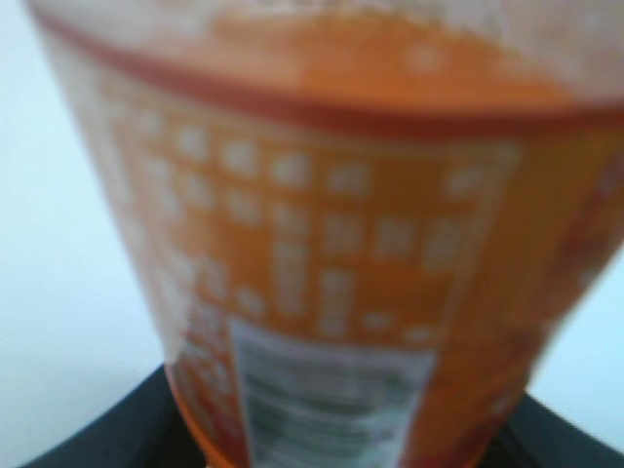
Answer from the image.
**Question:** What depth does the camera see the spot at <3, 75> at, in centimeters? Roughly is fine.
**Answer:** 31

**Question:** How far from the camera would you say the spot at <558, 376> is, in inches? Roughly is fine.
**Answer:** 7

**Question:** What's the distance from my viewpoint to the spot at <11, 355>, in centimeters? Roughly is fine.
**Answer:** 18

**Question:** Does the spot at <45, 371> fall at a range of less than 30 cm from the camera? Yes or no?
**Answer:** Yes

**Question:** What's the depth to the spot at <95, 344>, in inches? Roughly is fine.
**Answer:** 8

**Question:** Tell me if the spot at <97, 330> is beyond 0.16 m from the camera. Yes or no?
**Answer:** Yes

